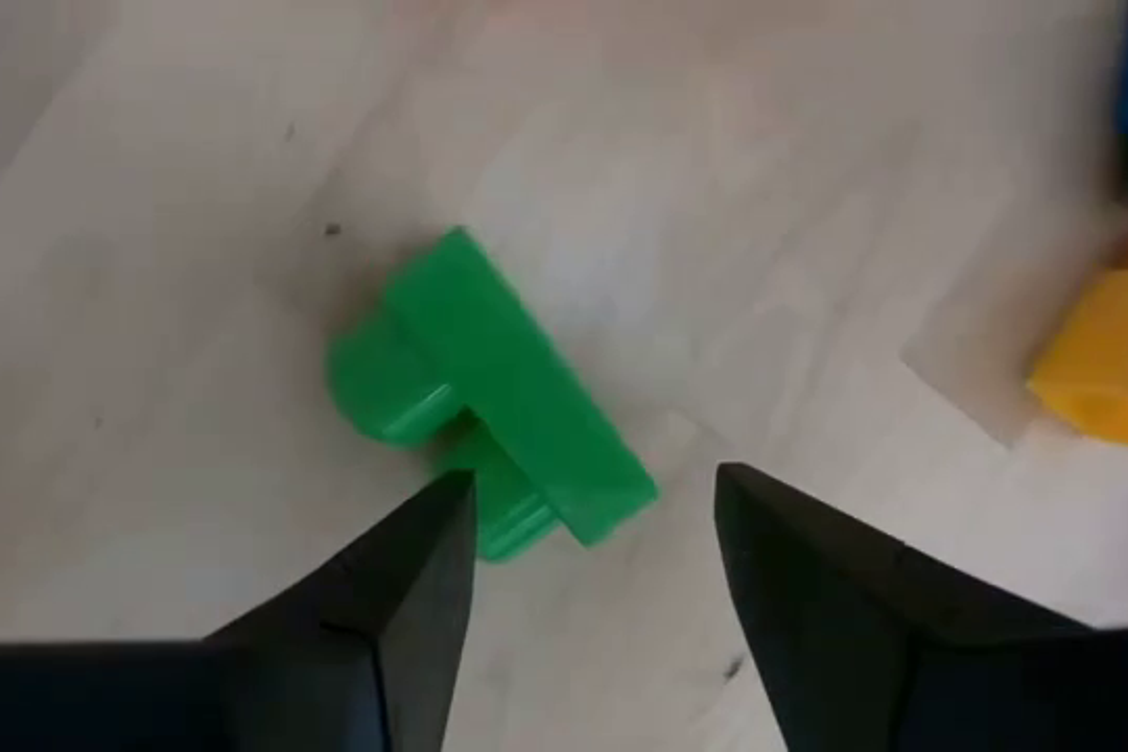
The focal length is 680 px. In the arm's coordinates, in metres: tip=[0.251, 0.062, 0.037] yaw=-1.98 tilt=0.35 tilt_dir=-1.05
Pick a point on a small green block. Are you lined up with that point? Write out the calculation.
Small green block: pixel (477, 402)
Where the gripper would land: (569, 479)
Gap right in the image ≈ -0.016 m
Gap up in the image ≈ 0.014 m
Image right, in the arm's axes = (cos(yaw), sin(yaw)) = (cos(-1.98), sin(-1.98)) = (-0.398, -0.917)
Image up, in the arm's axes = (-sin(yaw), cos(yaw)) = (0.917, -0.398)
Move = gap right × image right + gap up × image up = -0.016 × (-0.398, -0.917) + 0.014 × (0.917, -0.398) = (0.019, 0.009) m
Target = tip + move = (0.251, 0.062) + (0.019, 0.009) = (0.270, 0.071) m
Distance to move = √(0.019² + 0.009²) = 0.021 m
Lined up (within 0.02 m)? 0.021 ≥ 0.02, so no
